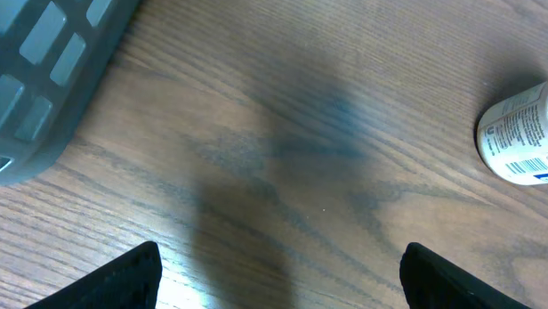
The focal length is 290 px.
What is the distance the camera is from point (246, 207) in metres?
0.188

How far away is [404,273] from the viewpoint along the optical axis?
94 millimetres

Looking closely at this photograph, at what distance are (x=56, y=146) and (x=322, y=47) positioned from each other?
0.190m

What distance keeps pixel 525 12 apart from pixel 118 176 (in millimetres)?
363

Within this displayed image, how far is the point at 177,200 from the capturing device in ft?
0.601

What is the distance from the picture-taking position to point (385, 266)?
0.194 metres

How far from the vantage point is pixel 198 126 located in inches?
7.65

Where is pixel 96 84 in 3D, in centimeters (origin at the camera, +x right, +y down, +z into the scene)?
(-11.6, -4.6, 19.0)

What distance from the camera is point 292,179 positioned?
0.196 meters

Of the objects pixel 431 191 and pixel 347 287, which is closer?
pixel 347 287

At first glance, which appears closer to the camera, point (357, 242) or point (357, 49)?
point (357, 242)

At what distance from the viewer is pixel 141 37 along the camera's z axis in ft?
0.660

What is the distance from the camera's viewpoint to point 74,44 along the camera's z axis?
0.494 ft

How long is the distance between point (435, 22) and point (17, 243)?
1.101 ft

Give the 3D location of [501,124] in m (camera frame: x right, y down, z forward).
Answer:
(0.162, -0.022, 0.201)

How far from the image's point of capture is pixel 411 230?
0.661 ft

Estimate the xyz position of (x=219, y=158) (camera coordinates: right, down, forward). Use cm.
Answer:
(-3.6, 0.3, 19.2)

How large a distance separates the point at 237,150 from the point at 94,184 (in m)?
0.091

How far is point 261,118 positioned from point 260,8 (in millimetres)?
88

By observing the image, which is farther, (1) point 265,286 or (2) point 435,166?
(2) point 435,166

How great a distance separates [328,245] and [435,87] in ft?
0.496
